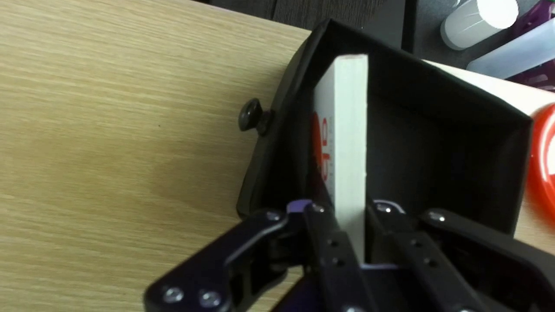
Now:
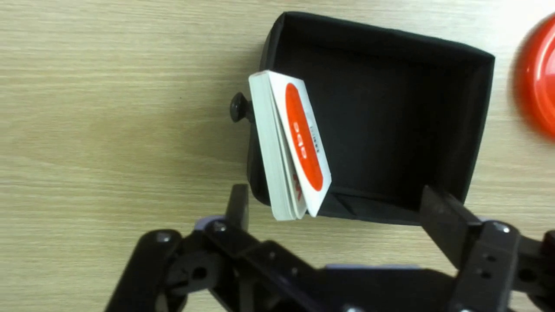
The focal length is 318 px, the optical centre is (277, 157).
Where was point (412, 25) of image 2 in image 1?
hidden
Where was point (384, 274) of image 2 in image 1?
on the gripper
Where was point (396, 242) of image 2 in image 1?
out of view
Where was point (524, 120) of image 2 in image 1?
[531, 206]
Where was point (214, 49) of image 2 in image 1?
[209, 78]
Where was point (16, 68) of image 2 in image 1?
out of view
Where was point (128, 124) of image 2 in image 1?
[84, 147]
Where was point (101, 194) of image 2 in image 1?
[19, 234]
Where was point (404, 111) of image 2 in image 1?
[411, 178]
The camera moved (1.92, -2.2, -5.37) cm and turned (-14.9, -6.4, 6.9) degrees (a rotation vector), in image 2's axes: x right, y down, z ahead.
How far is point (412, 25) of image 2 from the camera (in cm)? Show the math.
Same point in image 1: hidden, so can't triangulate
Estimated depth: about 29.7 cm
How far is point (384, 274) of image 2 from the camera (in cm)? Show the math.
Same point in image 1: it moves with the camera, so can't triangulate
Estimated depth: about 9.4 cm
